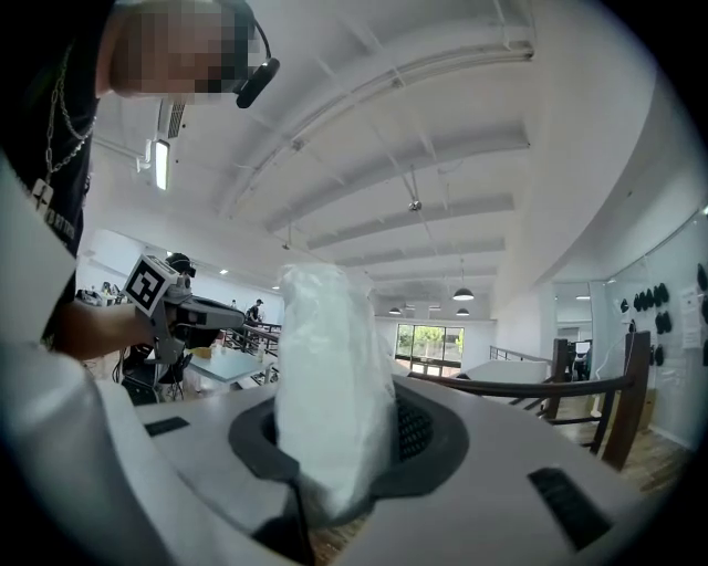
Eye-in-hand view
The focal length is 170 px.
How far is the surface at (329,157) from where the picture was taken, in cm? approximately 211.0cm
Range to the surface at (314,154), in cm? approximately 201.6cm
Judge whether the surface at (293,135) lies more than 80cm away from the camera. yes
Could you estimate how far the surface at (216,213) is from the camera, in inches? approximately 122.8in
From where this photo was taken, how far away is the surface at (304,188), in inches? approximately 108.7in
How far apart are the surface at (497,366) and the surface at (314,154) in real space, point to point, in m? approximately 3.682m
